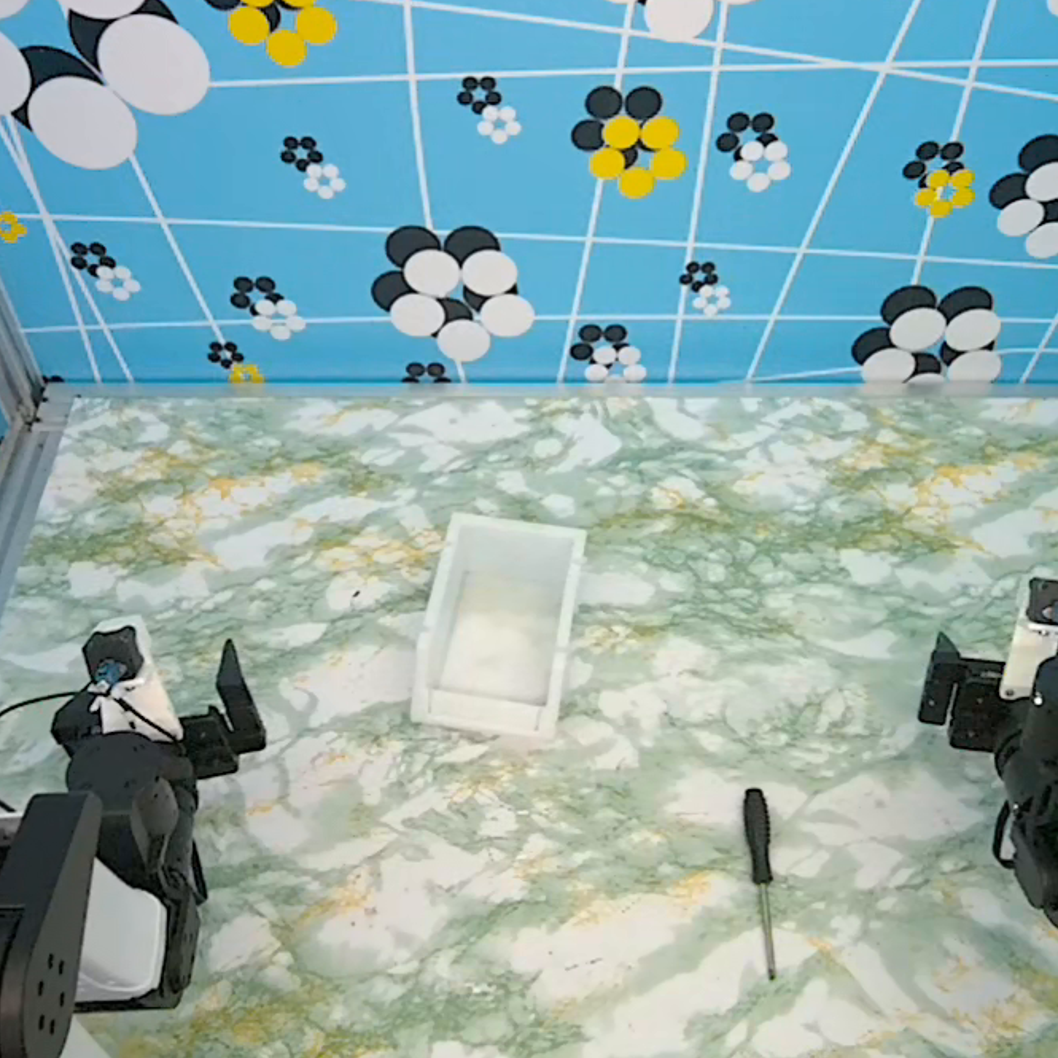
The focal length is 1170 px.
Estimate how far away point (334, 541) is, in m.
1.106
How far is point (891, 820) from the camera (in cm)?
93.8
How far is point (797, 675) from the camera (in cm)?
101.5
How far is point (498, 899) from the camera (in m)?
0.893
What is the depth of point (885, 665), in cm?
102.1
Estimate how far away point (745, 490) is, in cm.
114.2
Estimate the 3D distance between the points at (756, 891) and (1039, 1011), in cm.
20.9
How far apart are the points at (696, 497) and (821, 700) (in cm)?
23.9
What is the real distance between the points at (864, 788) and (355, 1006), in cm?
43.0
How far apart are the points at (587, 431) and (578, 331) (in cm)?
10.7
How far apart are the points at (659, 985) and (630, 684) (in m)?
0.249
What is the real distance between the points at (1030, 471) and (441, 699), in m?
0.629
